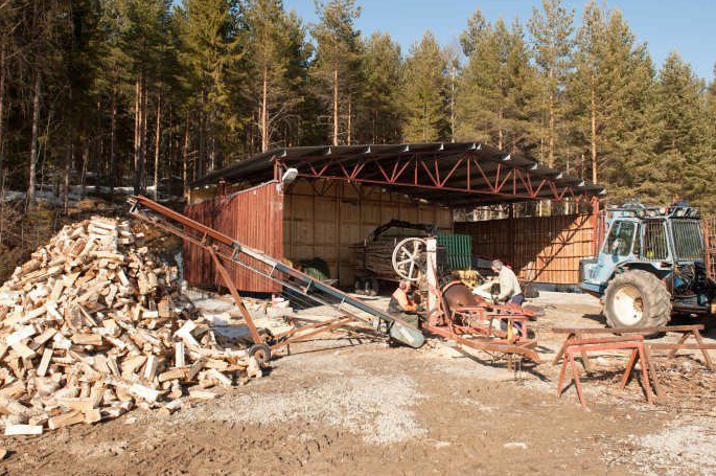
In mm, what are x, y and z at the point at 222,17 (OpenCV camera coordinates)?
(-7224, -11734, 27098)

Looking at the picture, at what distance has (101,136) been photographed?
33801 millimetres

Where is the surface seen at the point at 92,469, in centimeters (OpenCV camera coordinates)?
(-234, 204, 443)

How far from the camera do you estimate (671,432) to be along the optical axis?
16.5ft

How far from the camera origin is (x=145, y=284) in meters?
7.60

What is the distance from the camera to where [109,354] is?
648cm

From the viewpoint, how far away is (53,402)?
5.72m

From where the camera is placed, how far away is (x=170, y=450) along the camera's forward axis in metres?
4.83

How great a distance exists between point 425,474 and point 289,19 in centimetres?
3282

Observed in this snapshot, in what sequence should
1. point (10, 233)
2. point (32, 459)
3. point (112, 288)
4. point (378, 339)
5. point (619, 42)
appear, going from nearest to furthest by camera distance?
point (32, 459)
point (112, 288)
point (378, 339)
point (10, 233)
point (619, 42)

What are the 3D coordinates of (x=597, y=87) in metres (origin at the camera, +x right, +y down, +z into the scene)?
(12.11, -7.60, 25.40)

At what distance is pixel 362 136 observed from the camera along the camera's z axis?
35727mm

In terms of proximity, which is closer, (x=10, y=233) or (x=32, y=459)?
(x=32, y=459)

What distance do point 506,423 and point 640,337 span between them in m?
2.13

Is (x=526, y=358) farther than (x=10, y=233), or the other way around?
(x=10, y=233)

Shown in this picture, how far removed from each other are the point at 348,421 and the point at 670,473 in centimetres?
308

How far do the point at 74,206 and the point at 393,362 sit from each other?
2573cm

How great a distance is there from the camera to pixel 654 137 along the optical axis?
85.8ft

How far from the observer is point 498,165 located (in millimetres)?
18262

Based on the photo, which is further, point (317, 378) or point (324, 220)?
point (324, 220)

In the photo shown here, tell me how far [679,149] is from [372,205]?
2095 cm

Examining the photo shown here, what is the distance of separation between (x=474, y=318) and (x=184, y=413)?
487 cm

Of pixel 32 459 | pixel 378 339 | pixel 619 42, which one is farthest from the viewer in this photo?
pixel 619 42
